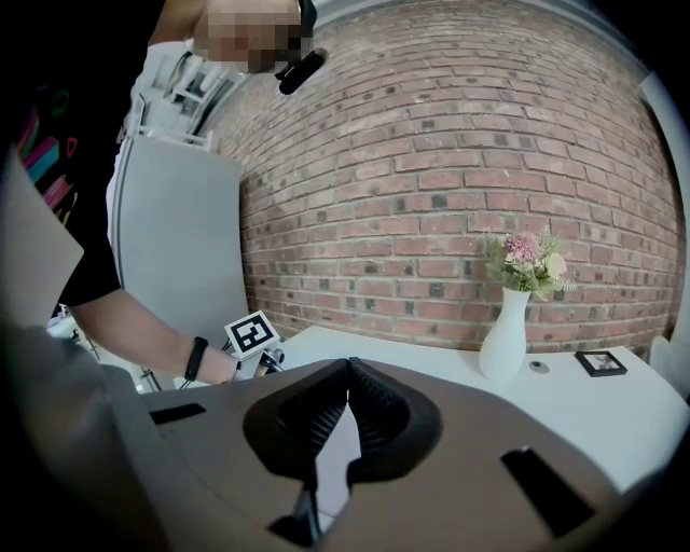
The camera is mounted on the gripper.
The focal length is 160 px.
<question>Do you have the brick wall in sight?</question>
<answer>yes</answer>
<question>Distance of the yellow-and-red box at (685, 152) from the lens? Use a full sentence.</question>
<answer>I can't answer that: there isn't a yellow-and-red box in the photo.</answer>
